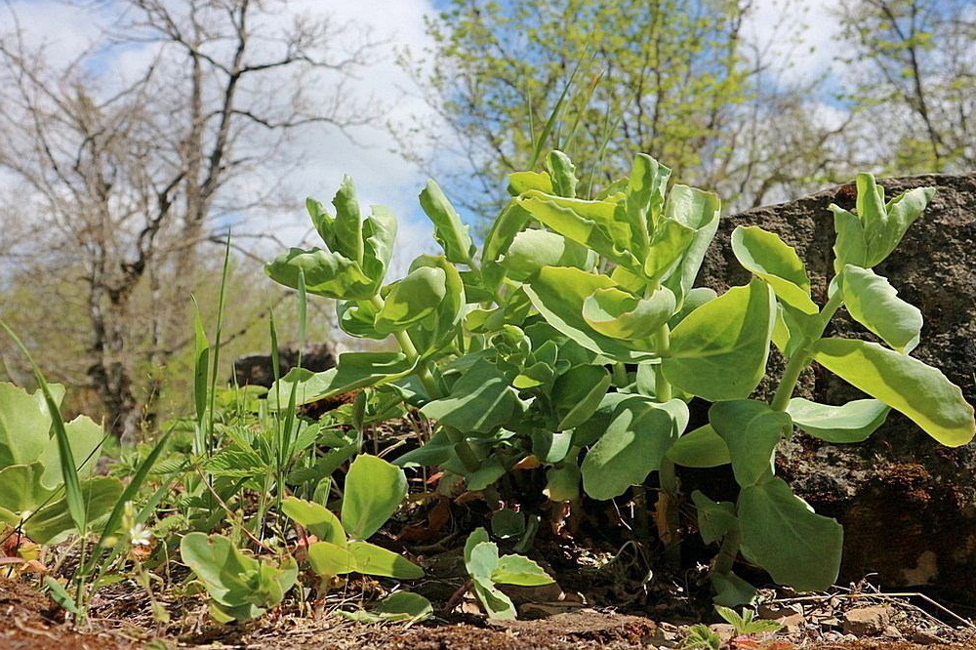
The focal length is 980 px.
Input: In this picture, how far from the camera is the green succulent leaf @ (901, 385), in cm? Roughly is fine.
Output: 34 centimetres
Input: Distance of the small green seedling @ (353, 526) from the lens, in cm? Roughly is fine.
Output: 35 centimetres
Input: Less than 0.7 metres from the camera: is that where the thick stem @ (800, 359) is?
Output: yes
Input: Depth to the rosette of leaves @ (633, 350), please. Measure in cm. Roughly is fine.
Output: 37 centimetres
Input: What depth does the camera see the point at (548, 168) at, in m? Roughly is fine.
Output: 0.43 metres
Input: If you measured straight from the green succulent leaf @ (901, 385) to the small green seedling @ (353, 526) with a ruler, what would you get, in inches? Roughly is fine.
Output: 8 inches
